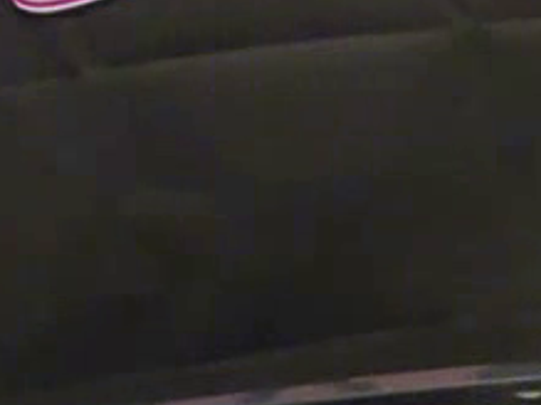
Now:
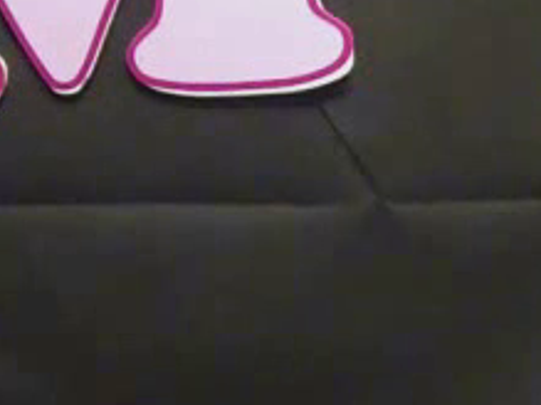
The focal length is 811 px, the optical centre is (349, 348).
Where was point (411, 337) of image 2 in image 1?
[514, 136]
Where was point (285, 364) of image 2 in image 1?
[412, 166]
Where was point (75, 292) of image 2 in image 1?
[228, 127]
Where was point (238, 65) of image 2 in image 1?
out of view
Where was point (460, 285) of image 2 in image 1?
out of view
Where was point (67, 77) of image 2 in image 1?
out of view
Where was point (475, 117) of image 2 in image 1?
out of view
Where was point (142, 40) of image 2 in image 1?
out of view
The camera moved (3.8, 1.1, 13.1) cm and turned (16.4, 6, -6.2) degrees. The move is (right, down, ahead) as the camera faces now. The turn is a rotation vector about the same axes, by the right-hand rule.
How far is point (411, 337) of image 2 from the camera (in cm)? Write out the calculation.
Same point in image 1: (514, 136)
Lens distortion: too large to triangulate
Depth by eye ≈ 61.1 cm
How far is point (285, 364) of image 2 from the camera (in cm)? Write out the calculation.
Same point in image 1: (412, 166)
Lens distortion: too large to triangulate
Depth by eye ≈ 61.3 cm
